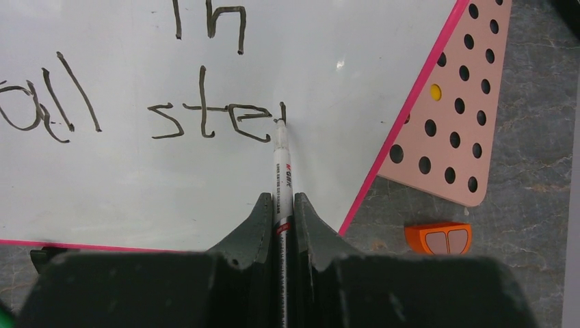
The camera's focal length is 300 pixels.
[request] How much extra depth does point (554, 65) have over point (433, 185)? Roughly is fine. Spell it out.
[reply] Eighty-three millimetres.
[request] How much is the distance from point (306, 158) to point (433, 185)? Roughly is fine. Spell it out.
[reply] One hundred eighty-nine millimetres.
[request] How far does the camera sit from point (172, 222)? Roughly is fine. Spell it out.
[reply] Two hundred fifty-three millimetres.
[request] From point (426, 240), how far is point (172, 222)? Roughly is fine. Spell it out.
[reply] Two hundred fifty-eight millimetres.
